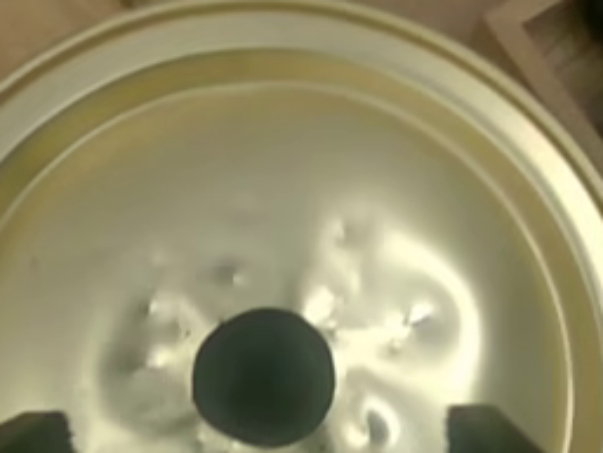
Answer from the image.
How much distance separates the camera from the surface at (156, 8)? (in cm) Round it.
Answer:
Somewhere near 20 centimetres.
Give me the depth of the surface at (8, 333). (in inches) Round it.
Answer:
Looks like 8 inches.
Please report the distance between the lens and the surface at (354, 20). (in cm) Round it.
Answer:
Roughly 21 centimetres.
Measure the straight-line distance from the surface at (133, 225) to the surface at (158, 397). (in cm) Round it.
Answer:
It comes to 4 centimetres.
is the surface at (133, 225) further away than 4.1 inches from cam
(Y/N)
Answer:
Y.
